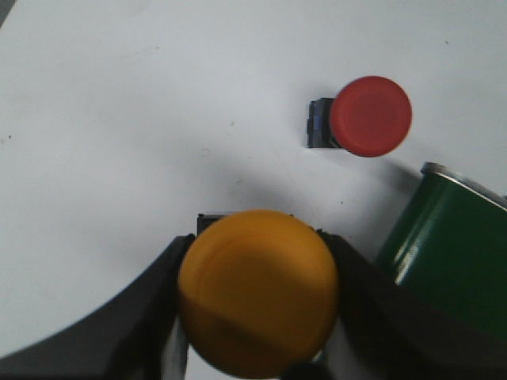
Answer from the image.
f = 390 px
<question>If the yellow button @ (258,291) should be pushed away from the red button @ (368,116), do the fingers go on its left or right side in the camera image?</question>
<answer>Right</answer>
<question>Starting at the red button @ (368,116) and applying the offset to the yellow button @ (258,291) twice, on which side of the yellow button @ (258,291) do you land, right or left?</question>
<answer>Left</answer>
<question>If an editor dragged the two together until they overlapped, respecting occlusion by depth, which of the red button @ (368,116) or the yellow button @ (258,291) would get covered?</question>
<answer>The red button</answer>
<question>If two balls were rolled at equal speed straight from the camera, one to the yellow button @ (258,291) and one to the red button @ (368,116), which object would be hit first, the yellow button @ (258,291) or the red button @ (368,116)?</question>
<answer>The yellow button</answer>
